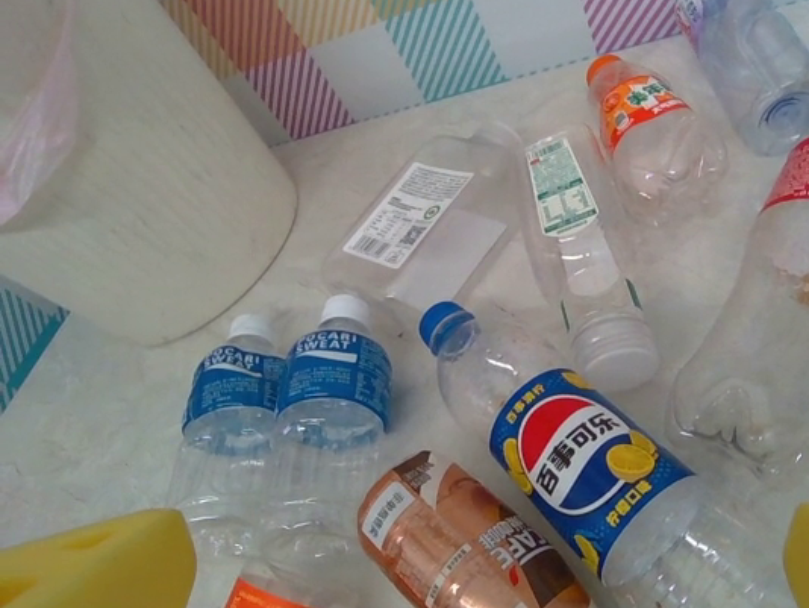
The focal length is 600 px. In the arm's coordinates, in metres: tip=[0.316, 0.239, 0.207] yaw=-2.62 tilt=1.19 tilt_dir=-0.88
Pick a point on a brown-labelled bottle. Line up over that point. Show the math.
Brown-labelled bottle: pixel (470, 570)
Where the gripper would land: below the image
Offset right in the image: about -0.065 m
Offset up in the image: about 0.038 m
Image right, in the arm's axes = (cos(yaw), sin(yaw)) = (cos(-2.62), sin(-2.62)) = (-0.867, -0.498)
Image up, in the arm's axes = (-sin(yaw), cos(yaw)) = (0.498, -0.867)
Move = offset right * image right + offset up * image up = -0.065 * (-0.867, -0.498) + 0.038 * (0.498, -0.867) = (0.075, -0.001) m
Goal = tip + move = (0.316, 0.239) + (0.075, -0.001) = (0.391, 0.238) m
Length of the move = sqrt(0.075^2 + (-0.001)^2) = 0.075 m
Lined up to begin with (within 0.02 m)? 0.075 >= 0.02, so no
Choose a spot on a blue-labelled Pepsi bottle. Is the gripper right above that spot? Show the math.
Blue-labelled Pepsi bottle: pixel (590, 461)
Where the gripper would land: below the image
Offset right in the image: about -0.011 m
Offset up in the image: about 0.072 m
Image right, in the arm's axes = (cos(yaw), sin(yaw)) = (cos(-2.62), sin(-2.62)) = (-0.867, -0.498)
Image up, in the arm's axes = (-sin(yaw), cos(yaw)) = (0.498, -0.867)
Move = offset right * image right + offset up * image up = -0.011 * (-0.867, -0.498) + 0.072 * (0.498, -0.867) = (0.045, -0.057) m
Goal = tip + move = (0.316, 0.239) + (0.045, -0.057) = (0.361, 0.182) m
Length of the move = sqrt(0.045^2 + (-0.057)^2) = 0.073 m
Lined up (within 0.02 m)? 0.073 >= 0.02, so no
